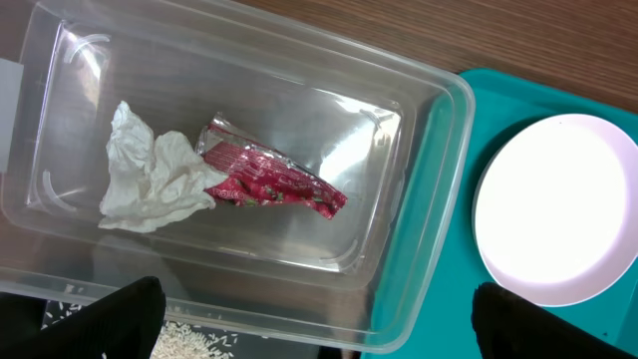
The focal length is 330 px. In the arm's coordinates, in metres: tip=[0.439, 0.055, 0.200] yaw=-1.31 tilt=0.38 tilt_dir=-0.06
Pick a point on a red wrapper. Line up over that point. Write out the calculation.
Red wrapper: pixel (269, 180)
Going straight down, the gripper lands at: (292, 202)
Gap right in the image ≈ -0.018 m
Gap up in the image ≈ 0.018 m
Image right, in the arm's axes = (cos(yaw), sin(yaw)) = (cos(-1.31), sin(-1.31)) = (0.258, -0.966)
Image up, in the arm's axes = (-sin(yaw), cos(yaw)) = (0.966, 0.258)
Move = gap right × image right + gap up × image up = -0.018 × (0.258, -0.966) + 0.018 × (0.966, 0.258) = (0.013, 0.022) m
Target = tip + move = (0.439, 0.055) + (0.013, 0.022) = (0.452, 0.077) m
Distance to move = √(0.013² + 0.022²) = 0.026 m
Already lined up (within 0.02 m)? 0.026 ≥ 0.02, so no
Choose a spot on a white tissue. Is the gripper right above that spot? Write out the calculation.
White tissue: pixel (162, 176)
Going straight down, the gripper lands at: (292, 202)
Gap right in the image ≈ -0.096 m
Gap up in the image ≈ 0.023 m
Image right, in the arm's axes = (cos(yaw), sin(yaw)) = (cos(-1.31), sin(-1.31)) = (0.258, -0.966)
Image up, in the arm's axes = (-sin(yaw), cos(yaw)) = (0.966, 0.258)
Move = gap right × image right + gap up × image up = -0.096 × (0.258, -0.966) + 0.023 × (0.966, 0.258) = (-0.003, 0.099) m
Target = tip + move = (0.439, 0.055) + (-0.003, 0.099) = (0.436, 0.154) m
Distance to move = √((-0.003)² + 0.099²) = 0.099 m
Lined up (within 0.02 m)? 0.099 ≥ 0.02, so no
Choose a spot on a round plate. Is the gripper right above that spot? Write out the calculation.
Round plate: pixel (556, 195)
Going straight down, the gripper lands at: (292, 202)
Gap right in the image ≈ 0.263 m
Gap up in the image ≈ -0.001 m
Image right, in the arm's axes = (cos(yaw), sin(yaw)) = (cos(-1.31), sin(-1.31)) = (0.258, -0.966)
Image up, in the arm's axes = (-sin(yaw), cos(yaw)) = (0.966, 0.258)
Move = gap right × image right + gap up × image up = 0.263 × (0.258, -0.966) + (-0.001) × (0.966, 0.258) = (0.067, -0.254) m
Target = tip + move = (0.439, 0.055) + (0.067, -0.254) = (0.506, -0.199) m
Distance to move = √(0.067² + (-0.254)²) = 0.263 m
Lined up (within 0.02 m)? 0.263 ≥ 0.02, so no
